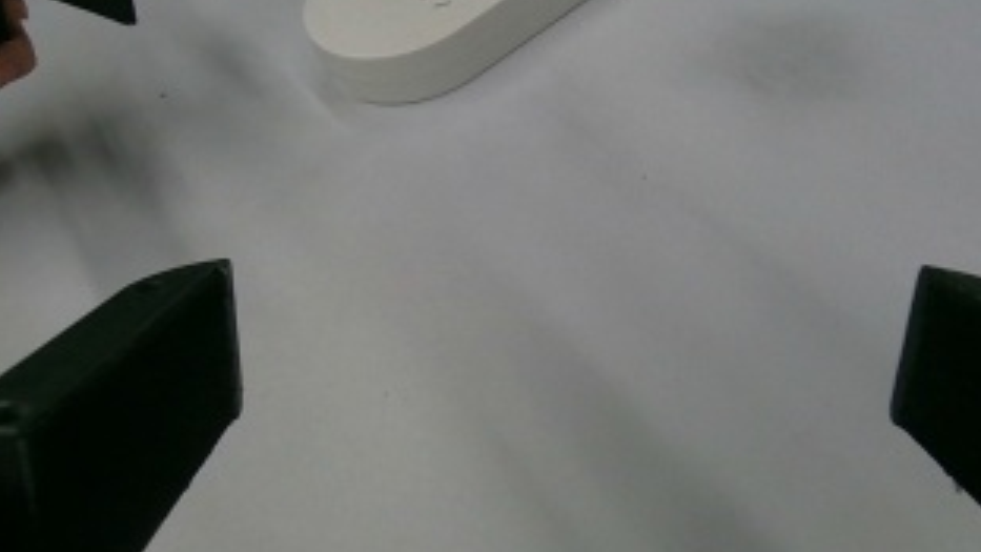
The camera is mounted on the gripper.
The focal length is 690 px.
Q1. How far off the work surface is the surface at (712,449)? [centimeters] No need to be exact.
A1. 0 cm

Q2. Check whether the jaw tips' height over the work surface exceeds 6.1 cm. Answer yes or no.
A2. Yes

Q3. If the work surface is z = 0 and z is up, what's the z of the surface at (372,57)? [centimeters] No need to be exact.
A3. 3 cm

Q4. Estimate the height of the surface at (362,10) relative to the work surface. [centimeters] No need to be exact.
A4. 3 cm

